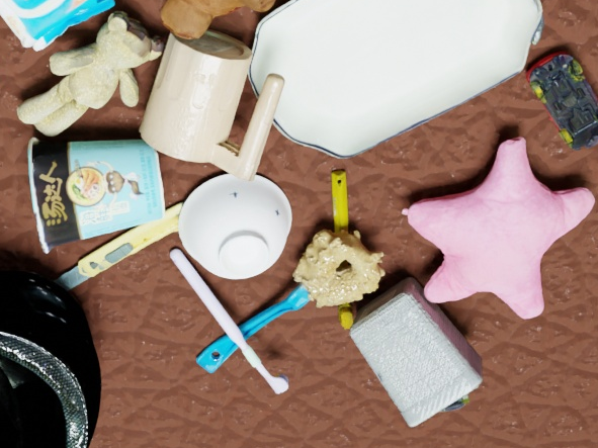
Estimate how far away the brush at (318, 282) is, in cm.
98.3
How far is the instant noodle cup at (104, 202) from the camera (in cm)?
89.4
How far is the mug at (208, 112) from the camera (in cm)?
85.2
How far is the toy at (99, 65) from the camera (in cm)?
87.0
